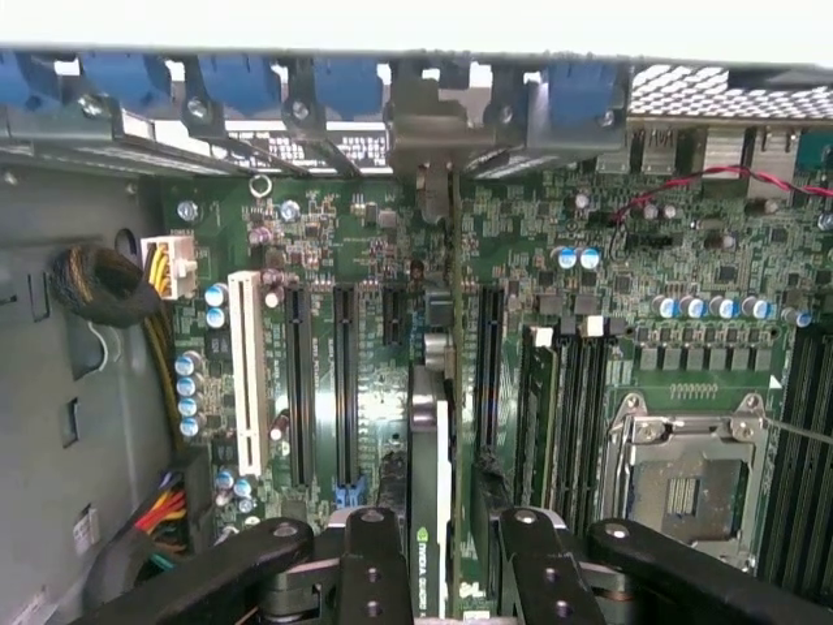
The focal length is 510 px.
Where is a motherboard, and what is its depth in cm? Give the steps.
Location: (614, 358)
Edge pixels: (179, 399), (790, 384)
Size in pixels = √((790 - 179)² + (399 - 384)²) = 611 px
Real size ≈ 27.3 cm
Depth = focal length × real size / size in pixels = 510 × 27.3 / 611 = 22.8 cm
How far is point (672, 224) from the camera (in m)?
0.22
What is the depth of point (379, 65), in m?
0.09
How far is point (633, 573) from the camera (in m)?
0.09
